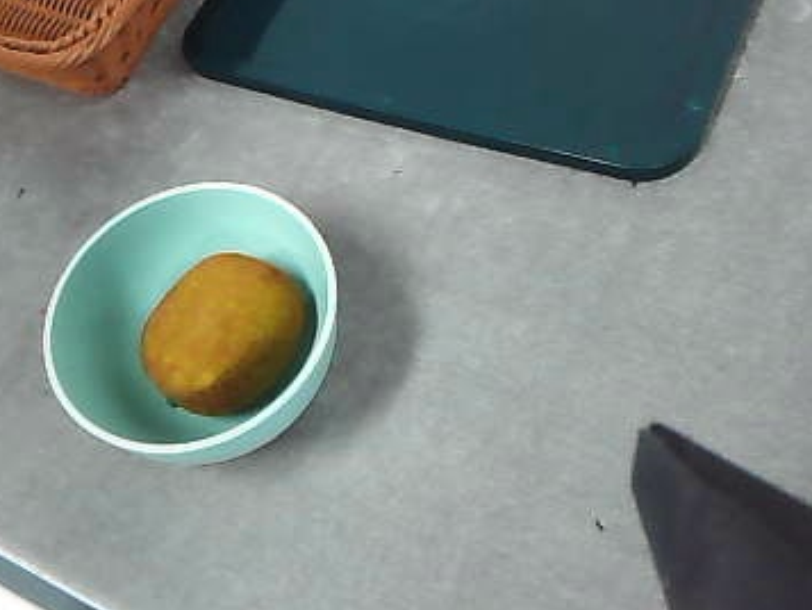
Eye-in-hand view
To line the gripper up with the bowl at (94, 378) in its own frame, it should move 7 cm left and 14 cm down.
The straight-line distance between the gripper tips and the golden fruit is 28 cm.
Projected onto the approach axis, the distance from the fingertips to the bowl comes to 26 cm.
